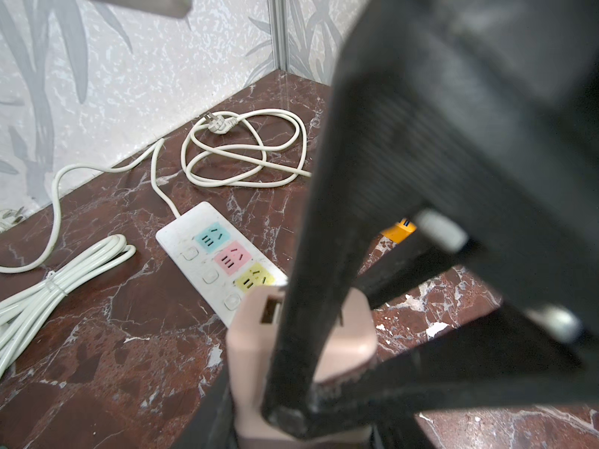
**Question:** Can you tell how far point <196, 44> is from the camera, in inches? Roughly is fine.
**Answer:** About 21 inches.

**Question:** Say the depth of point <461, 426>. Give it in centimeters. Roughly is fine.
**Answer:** I'd estimate 23 centimeters.

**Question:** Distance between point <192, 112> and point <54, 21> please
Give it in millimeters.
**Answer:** I get 241 millimeters.

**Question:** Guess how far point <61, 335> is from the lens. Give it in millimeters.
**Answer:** Point <61, 335> sits about 291 millimeters away.

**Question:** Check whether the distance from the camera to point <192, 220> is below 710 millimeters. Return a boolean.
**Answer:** True

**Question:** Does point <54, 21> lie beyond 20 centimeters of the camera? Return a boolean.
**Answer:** True

